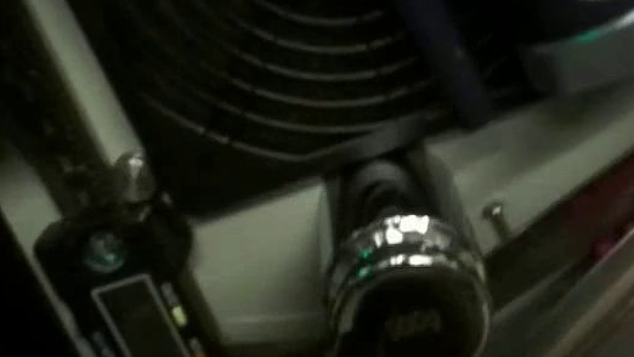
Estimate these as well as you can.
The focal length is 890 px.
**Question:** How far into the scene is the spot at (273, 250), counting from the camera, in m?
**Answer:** 0.247

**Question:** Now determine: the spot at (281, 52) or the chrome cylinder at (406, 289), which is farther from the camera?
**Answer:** spot at (281, 52)

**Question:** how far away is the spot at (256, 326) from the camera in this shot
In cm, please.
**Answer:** 25.5

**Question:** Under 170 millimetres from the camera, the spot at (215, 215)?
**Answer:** no

